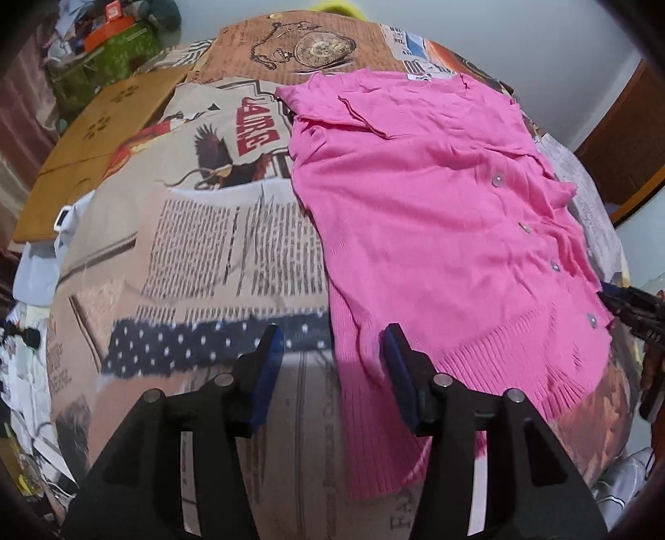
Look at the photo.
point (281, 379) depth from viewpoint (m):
0.109
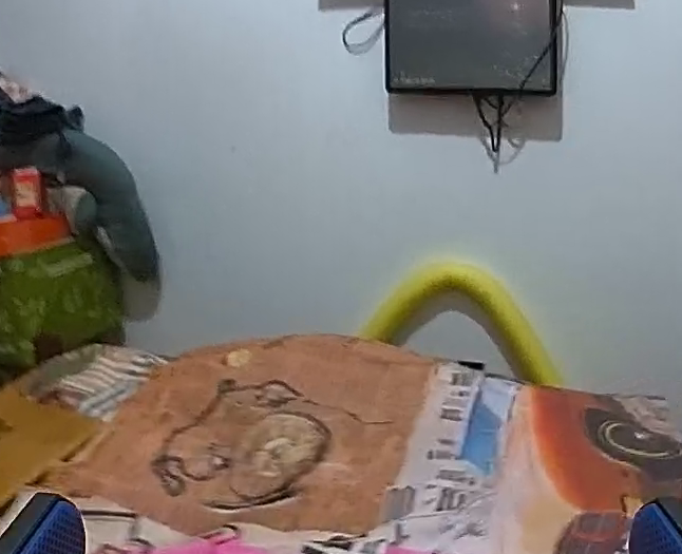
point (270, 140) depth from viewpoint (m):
1.677
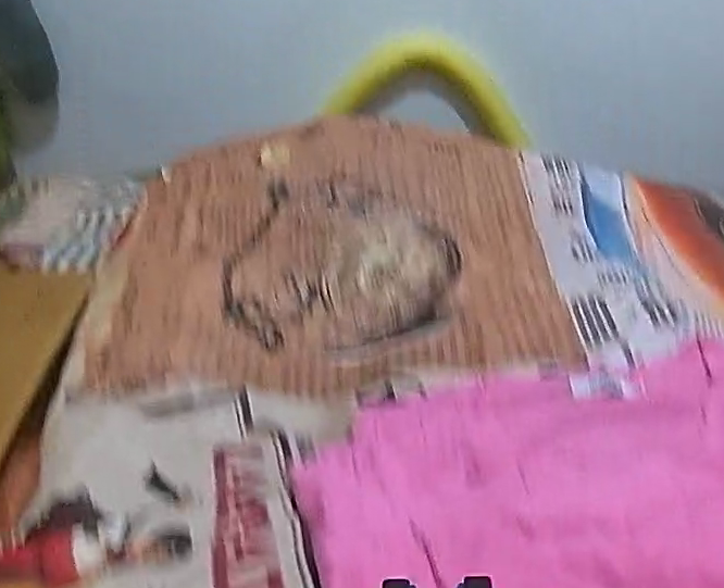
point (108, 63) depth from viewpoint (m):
1.427
